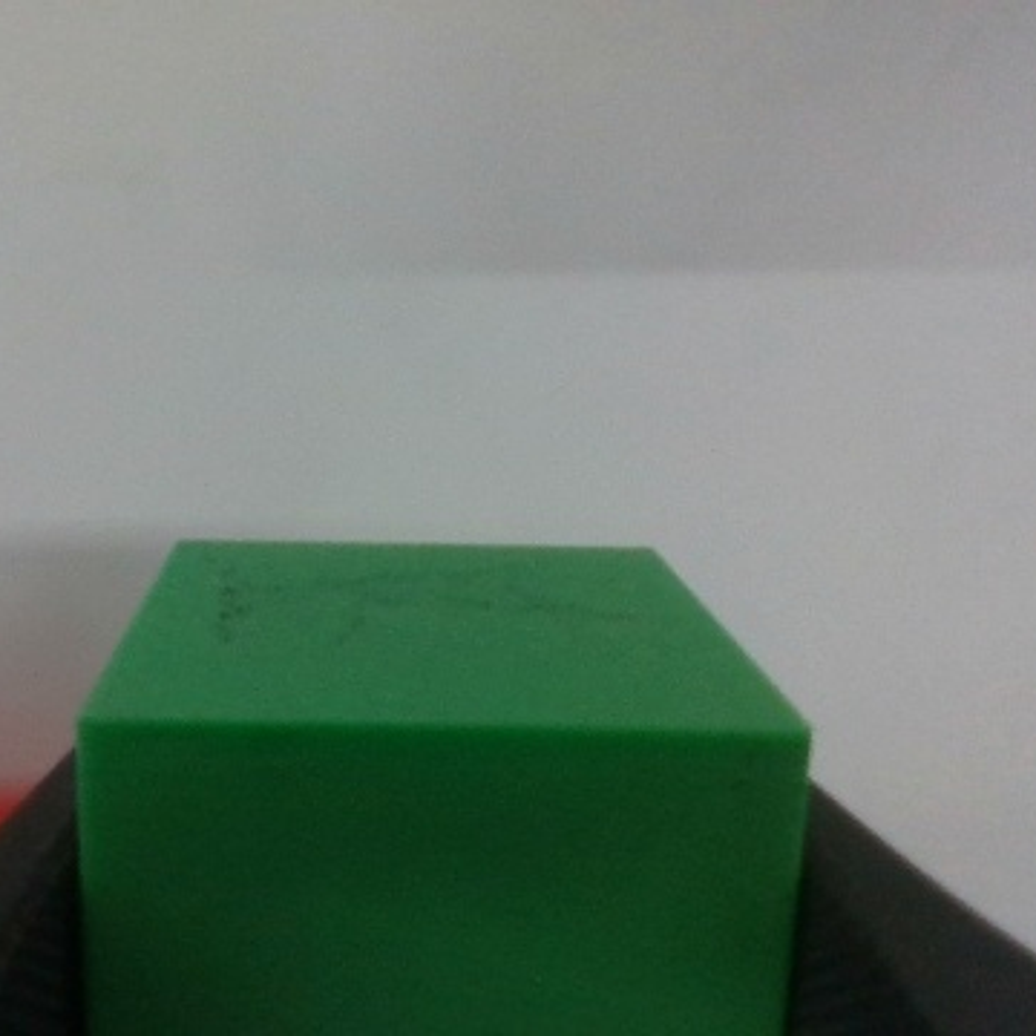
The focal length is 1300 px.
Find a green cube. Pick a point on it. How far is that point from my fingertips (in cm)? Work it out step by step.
Where the fingertips would meet: at (415, 862), depth ≈ 11.9 cm
Green cube: at (447, 749), depth ≈ 9.3 cm
Ahead = object depth - fingertip depth = 9.3 - 11.9 = -2.6 cm
Right of the fingertips ≈ 0.1 cm
Down from the fingertips ≈ -1.5 cm
Distance = sqrt(ahead^2 + right^2 + down^2) = sqrt((-2.6)^2 + 0.1^2 + (-1.5)^2) = 3.0 cm
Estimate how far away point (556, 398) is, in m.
0.220
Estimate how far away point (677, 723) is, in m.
0.096
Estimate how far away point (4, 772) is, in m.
0.229
